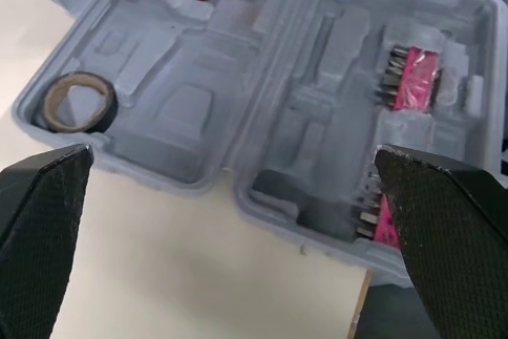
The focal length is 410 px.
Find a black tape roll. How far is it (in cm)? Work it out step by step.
Pixel: (102, 119)
Endpoints: (42, 102), (117, 102)
Span in the image = 117 - 42 = 75 px
Actual span ≈ 4.3 cm
Distance from the camera = focal length · actual span / span in the image = 410 · 4.3 / 75 = 23.5 cm
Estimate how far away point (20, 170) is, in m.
0.07
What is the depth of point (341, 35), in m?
0.25
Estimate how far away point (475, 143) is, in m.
0.22
